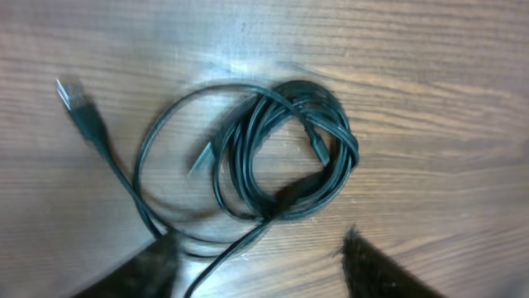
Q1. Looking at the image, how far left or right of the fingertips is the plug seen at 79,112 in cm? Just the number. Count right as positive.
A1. -11.9

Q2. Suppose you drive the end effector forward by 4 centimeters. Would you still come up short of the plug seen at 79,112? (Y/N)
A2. Y

